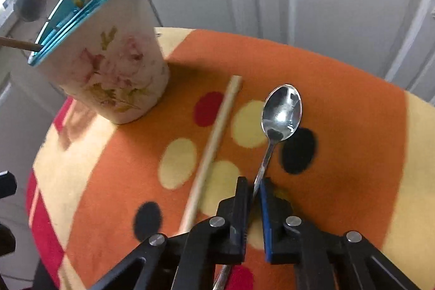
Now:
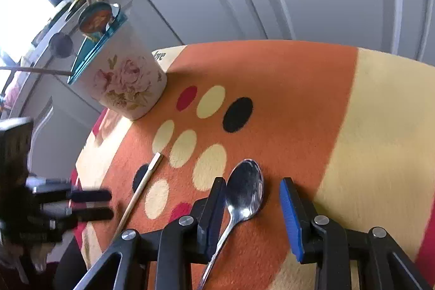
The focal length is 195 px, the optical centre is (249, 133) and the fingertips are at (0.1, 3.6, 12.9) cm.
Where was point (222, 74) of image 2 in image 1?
[259, 84]
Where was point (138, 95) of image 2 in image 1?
[135, 93]
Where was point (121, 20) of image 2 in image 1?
out of view
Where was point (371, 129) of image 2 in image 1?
[420, 180]
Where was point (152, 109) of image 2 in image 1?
[149, 114]
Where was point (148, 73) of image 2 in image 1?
[152, 63]
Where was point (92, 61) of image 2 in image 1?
[74, 32]
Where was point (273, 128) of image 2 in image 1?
[342, 173]
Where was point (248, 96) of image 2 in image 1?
[310, 128]
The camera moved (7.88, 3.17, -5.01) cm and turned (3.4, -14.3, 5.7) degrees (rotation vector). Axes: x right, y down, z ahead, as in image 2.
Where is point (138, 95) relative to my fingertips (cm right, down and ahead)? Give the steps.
Same point in image 1: (135, 93)
Lens distortion: too large to triangulate
Depth: about 21.6 cm
Right of the camera: about -14.1 cm
Down from the camera: about -4.9 cm
From the fingertips = (right, down, depth) - fingertips = (-14.1, -4.9, 21.6) - (0.1, 3.6, 12.9) = (-14.2, -8.5, 8.7) cm
Between the fingers? no
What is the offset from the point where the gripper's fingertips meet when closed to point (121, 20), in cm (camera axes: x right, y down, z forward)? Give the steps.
Same point in image 1: out of view, so can't triangulate
Depth: about 16.2 cm
Right of the camera: about -15.0 cm
Down from the camera: about -13.2 cm
From the fingertips = (right, down, depth) - fingertips = (-15.0, -13.2, 16.2) - (0.1, 3.6, 12.9) = (-15.1, -16.8, 3.3) cm
Between the fingers? no
